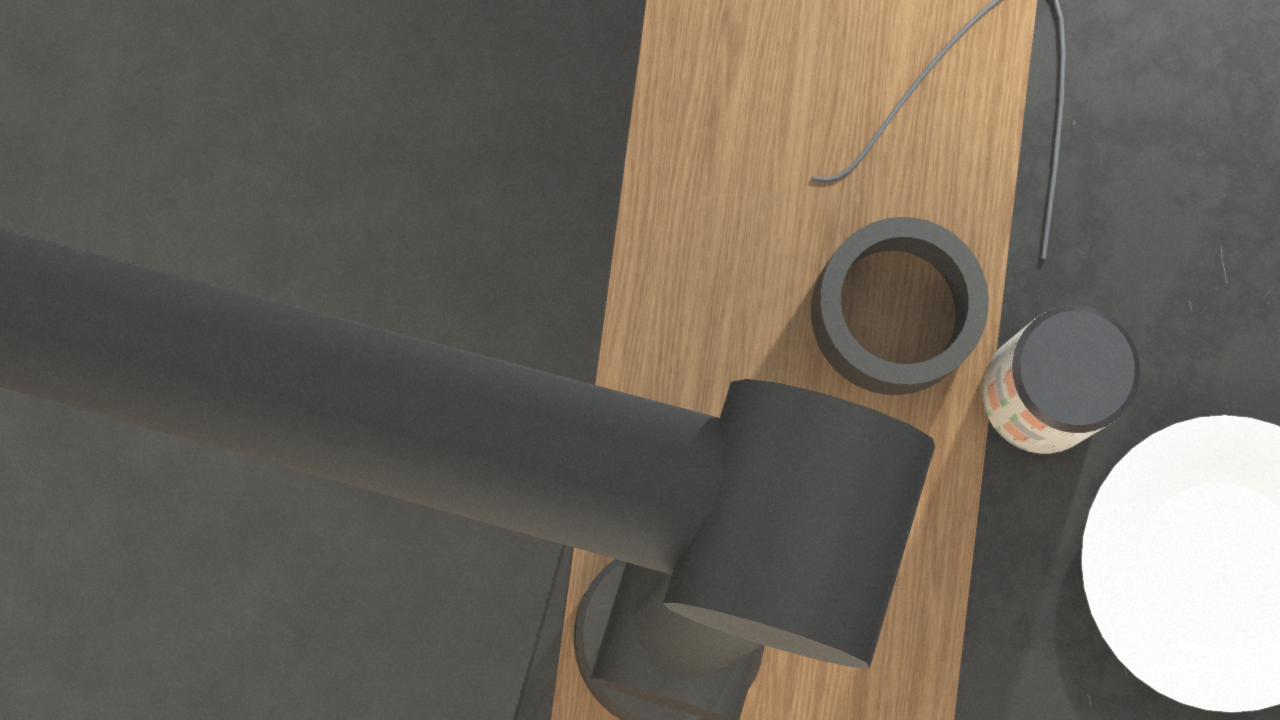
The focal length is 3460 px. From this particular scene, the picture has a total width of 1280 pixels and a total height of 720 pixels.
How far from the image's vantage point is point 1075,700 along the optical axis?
2.061 meters

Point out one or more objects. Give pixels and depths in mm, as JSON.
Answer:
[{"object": "can", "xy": [1061, 379], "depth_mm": 1974}]

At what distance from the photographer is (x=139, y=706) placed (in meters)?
2.825

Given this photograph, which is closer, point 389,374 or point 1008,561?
point 389,374

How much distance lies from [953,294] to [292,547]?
36.34 inches

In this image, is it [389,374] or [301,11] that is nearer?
[389,374]

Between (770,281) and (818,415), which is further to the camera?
(770,281)

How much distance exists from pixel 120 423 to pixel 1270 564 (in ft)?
3.687

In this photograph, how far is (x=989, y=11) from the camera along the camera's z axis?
211.6cm

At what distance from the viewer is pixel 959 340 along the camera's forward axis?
80.17 inches

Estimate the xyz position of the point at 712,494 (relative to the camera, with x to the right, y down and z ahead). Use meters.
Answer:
(0.028, 0.052, 1.334)

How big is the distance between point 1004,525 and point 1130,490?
0.078 metres

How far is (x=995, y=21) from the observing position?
2115mm

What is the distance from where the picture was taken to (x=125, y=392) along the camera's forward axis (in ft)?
4.633

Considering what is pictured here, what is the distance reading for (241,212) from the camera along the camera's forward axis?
2889 millimetres

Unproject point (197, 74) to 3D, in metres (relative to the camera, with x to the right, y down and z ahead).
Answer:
(-0.371, -0.239, 2.903)

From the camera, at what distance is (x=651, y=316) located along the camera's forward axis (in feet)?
6.803

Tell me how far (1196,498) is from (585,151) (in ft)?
3.136
